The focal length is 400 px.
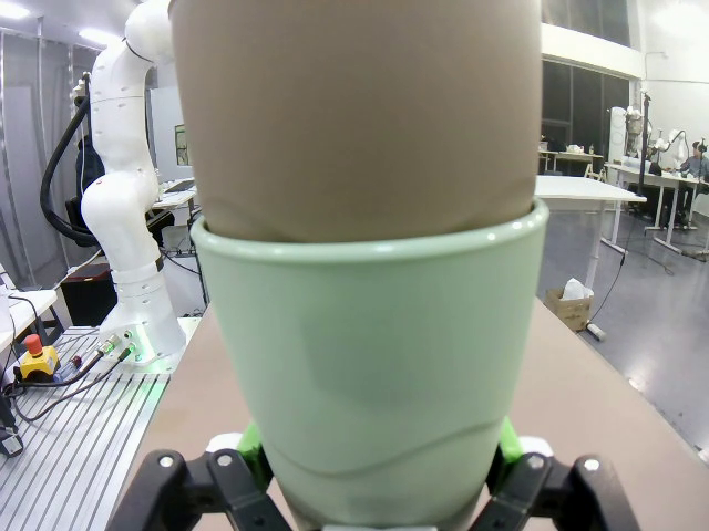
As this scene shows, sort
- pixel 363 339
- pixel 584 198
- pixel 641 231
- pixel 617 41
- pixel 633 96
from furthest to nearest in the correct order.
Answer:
pixel 633 96
pixel 617 41
pixel 641 231
pixel 584 198
pixel 363 339

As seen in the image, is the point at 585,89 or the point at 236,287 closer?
the point at 236,287

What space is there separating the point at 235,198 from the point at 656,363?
8.492 feet

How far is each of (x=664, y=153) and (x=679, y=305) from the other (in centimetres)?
342.9

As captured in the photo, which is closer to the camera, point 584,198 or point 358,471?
point 358,471

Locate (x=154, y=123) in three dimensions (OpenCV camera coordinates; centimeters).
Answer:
(-291.5, -228.6, 499.2)

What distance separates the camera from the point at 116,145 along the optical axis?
61.4cm

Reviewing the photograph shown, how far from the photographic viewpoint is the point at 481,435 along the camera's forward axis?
80 mm

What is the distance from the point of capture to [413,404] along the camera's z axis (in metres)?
0.069

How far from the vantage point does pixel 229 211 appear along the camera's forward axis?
0.210 feet

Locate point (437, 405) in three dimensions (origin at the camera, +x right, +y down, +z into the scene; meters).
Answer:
(0.016, 0.024, 0.070)

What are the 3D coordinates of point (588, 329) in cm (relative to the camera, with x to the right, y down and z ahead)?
(150.8, 32.0, 222.4)

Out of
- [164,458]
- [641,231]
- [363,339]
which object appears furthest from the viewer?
[641,231]

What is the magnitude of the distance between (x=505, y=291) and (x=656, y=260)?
4.553 metres

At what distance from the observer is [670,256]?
3.408 meters

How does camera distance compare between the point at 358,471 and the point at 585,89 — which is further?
the point at 585,89

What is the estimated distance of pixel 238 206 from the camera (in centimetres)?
6.2

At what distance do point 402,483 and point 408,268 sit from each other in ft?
0.170

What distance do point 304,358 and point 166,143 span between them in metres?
5.892

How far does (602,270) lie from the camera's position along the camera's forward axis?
10.335 ft

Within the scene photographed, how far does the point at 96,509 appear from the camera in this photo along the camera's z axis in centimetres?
42.0

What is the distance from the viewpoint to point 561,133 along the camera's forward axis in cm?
641.7
